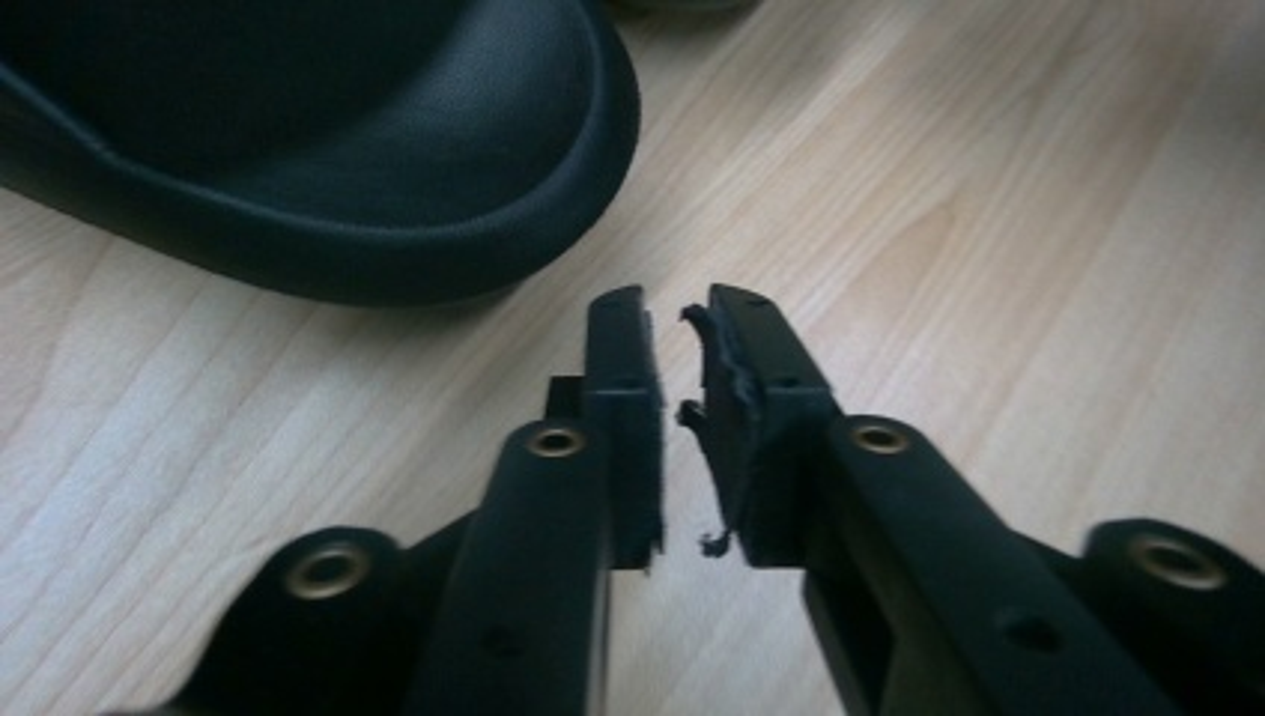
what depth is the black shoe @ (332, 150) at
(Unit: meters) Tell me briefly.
Estimated at 0.106 metres.
